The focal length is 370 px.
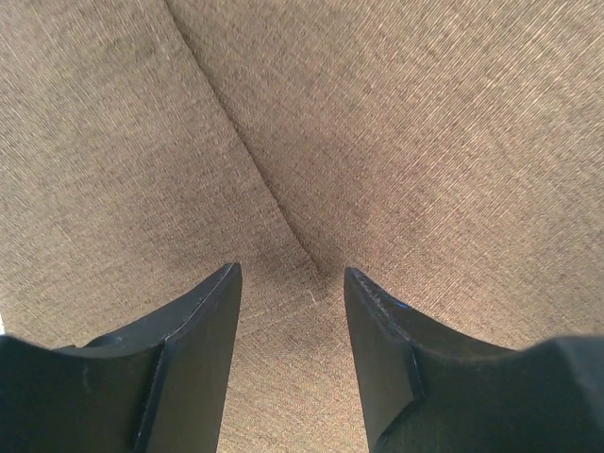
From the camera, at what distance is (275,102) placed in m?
0.14

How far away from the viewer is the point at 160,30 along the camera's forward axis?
13.1cm

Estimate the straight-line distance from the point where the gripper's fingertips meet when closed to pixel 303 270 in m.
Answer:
0.02

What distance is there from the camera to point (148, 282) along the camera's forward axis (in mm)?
174

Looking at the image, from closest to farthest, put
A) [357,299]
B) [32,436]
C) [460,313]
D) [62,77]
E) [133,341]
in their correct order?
[32,436], [133,341], [357,299], [62,77], [460,313]

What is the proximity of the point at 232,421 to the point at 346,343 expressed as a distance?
84 mm

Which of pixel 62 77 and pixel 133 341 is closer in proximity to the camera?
pixel 133 341

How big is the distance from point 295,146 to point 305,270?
0.06 m

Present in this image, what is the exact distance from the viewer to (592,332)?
16.7cm

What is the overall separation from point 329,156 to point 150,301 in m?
0.11

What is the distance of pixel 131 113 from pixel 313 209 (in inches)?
3.19

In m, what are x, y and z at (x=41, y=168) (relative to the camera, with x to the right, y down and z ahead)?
(-0.107, -0.026, 0.155)

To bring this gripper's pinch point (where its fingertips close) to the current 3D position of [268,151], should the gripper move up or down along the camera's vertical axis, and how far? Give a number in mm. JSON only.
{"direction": "up", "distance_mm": 49}

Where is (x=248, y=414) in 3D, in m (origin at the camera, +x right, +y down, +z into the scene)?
(-0.025, 0.102, 0.204)

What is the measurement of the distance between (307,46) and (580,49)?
9.3 centimetres

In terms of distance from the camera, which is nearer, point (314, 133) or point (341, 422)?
point (314, 133)

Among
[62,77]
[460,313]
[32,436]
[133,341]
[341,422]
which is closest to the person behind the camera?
[32,436]

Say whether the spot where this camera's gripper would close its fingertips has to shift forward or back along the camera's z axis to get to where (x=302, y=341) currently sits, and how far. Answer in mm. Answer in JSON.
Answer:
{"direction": "forward", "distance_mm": 31}

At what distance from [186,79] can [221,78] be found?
0.01 metres

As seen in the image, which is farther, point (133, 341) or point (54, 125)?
point (54, 125)

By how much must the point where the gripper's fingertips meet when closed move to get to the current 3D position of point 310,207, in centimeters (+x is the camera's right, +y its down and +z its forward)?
(0.8, -2.7, 0.4)

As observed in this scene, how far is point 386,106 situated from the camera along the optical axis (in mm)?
136

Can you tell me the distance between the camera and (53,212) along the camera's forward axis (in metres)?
0.16

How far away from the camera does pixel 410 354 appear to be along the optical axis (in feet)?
0.22

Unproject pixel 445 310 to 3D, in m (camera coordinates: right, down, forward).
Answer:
(0.069, 0.037, 0.168)

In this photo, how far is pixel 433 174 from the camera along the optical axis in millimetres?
144

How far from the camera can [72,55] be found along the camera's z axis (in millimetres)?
137
